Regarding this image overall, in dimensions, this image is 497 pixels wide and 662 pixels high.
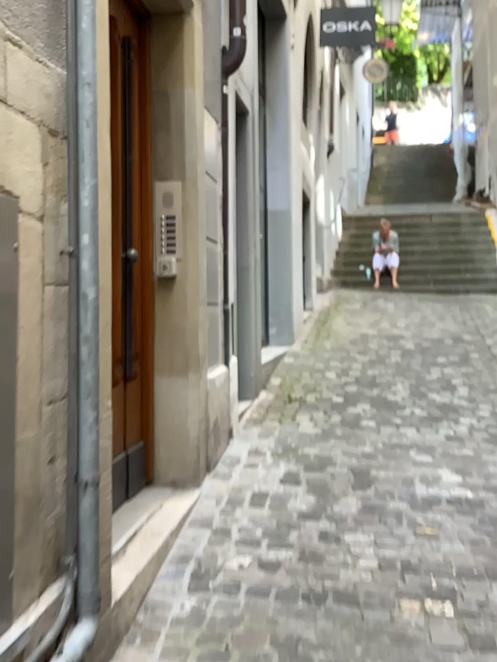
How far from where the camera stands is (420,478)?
156 inches

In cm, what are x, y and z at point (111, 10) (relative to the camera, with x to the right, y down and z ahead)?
(-49, -114, 294)

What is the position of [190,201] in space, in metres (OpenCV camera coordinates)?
(-0.27, -0.59, 3.82)

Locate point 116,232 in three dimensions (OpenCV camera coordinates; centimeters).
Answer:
(-51, -38, 325)

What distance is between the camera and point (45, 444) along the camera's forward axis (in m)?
1.94

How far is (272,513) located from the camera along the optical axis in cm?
350

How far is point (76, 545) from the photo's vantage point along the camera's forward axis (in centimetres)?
209

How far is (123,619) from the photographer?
101 inches

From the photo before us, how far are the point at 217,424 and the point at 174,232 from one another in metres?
1.17

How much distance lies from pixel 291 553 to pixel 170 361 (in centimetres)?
100

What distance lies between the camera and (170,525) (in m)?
3.28

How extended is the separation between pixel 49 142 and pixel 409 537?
2091mm

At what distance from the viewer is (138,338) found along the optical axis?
3502 mm

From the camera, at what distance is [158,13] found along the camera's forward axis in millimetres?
3509

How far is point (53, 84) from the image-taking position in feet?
6.40
